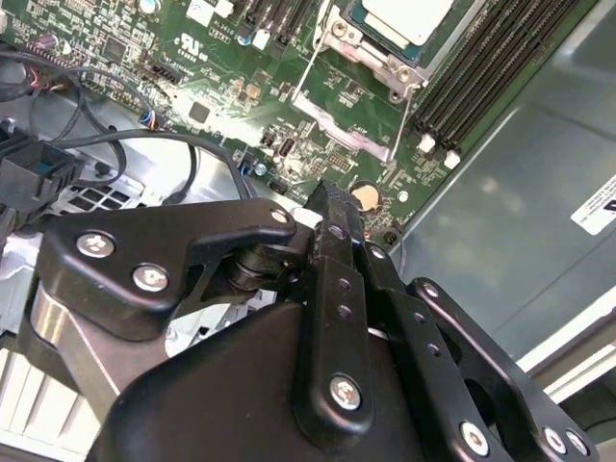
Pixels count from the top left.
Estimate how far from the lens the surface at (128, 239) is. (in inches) 3.0 in
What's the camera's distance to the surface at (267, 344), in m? 0.073 m
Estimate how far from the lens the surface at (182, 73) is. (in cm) 23.0 cm
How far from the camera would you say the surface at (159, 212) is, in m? 0.088 m
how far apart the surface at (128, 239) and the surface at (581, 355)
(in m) 0.152 m
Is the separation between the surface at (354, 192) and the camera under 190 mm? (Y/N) N
